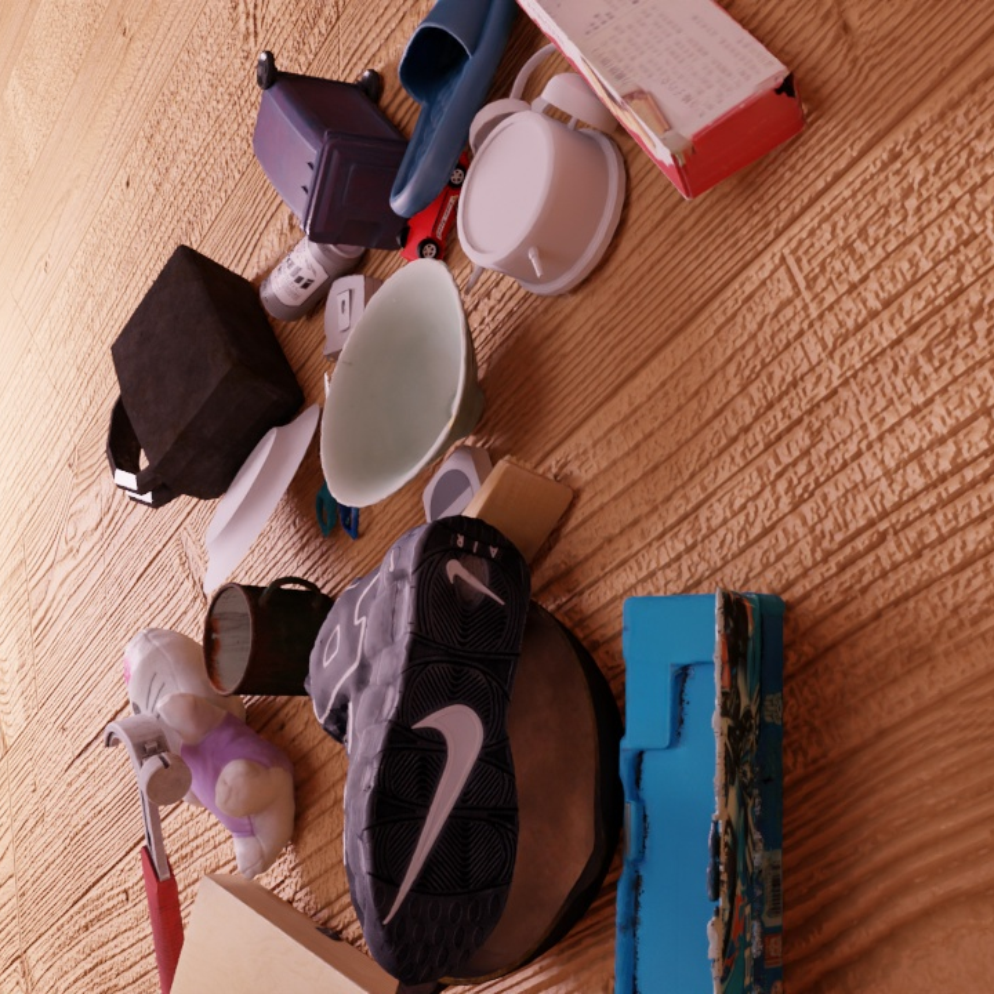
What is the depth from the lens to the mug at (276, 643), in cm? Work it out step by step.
Edges: (204, 619), (325, 619)
Actual span parallel to the image plane: about 9.1 cm
Span in pixels = 325 - 204 = 121 px
Focal length: about 1270 px
Depth = focal length * actual span / span in pixels = 1270 * 9.1 / 121 = 95.5 cm
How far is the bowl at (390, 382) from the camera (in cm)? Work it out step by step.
Edges: (447, 267), (332, 496)
Actual span parallel to the image plane: about 17.0 cm
Span in pixels = sqrt((447 - 332)^2 + (496 - 267)^2) = 256 px
Depth = focal length * actual span / span in pixels = 1270 * 17.0 / 256 = 84.3 cm
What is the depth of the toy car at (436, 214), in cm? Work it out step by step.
Edges: (467, 149), (439, 258)
Actual span parallel to the image plane: about 8.0 cm
Span in pixels = sqrt((467 - 439)^2 + (258 - 149)^2) = 113 px
Depth = focal length * actual span / span in pixels = 1270 * 8.0 / 113 = 89.9 cm
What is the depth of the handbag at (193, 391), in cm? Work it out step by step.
Edges: (197, 250), (197, 499)
Actual span parallel to the image plane: about 21.8 cm
Span in pixels = 499 - 250 = 249 px
Depth = focal length * actual span / span in pixels = 1270 * 21.8 / 249 = 111.2 cm
